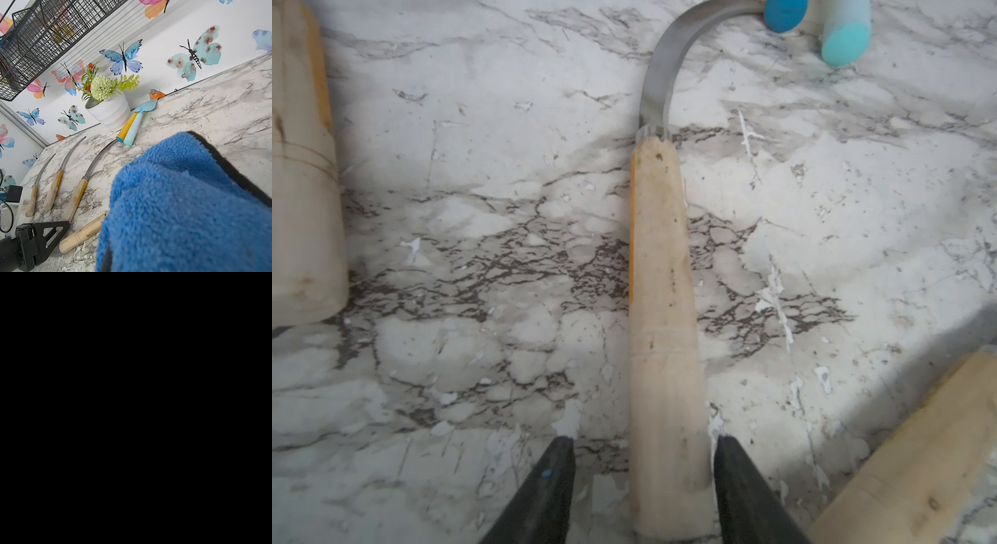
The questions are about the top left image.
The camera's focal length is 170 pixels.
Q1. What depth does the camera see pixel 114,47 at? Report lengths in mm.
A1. 518 millimetres

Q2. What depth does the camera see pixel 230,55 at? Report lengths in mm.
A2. 467 millimetres

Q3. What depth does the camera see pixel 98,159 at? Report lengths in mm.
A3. 513 millimetres

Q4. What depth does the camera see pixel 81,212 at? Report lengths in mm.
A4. 403 millimetres

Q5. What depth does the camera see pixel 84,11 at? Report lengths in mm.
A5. 438 millimetres

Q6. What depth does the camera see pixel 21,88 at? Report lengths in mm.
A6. 502 millimetres

